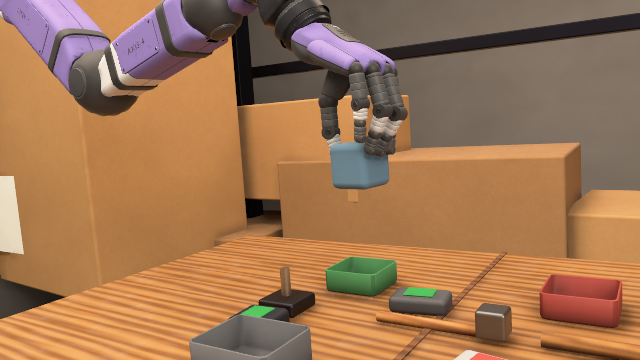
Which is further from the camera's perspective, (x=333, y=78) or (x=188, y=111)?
(x=188, y=111)

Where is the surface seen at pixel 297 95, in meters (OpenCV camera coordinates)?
(-0.137, -0.514, 3.282)

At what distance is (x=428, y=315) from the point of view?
0.818m

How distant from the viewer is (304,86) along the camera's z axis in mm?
3247

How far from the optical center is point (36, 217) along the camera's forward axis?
5.125ft

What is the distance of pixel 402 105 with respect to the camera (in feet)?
1.816

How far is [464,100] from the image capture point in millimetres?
2748

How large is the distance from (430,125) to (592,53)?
2.700 feet

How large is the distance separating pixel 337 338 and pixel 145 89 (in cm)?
44.7

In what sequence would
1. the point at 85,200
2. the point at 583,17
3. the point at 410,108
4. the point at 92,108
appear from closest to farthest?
the point at 92,108 → the point at 85,200 → the point at 583,17 → the point at 410,108

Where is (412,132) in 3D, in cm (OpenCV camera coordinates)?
(50.1, -25.7, 291.9)

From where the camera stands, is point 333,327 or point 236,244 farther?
point 236,244

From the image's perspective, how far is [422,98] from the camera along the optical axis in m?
2.865

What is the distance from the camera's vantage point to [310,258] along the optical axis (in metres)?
1.203

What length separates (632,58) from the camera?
2339mm

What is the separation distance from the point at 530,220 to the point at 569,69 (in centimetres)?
140.6

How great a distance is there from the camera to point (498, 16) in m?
2.609

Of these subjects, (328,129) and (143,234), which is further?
(143,234)

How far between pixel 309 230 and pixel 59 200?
0.723 meters

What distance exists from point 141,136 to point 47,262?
0.468 meters

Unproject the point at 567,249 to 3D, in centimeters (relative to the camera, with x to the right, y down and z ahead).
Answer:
(61.6, 17.3, 134.2)

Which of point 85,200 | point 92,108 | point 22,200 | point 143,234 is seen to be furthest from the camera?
point 22,200

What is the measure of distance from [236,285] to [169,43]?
53.0cm
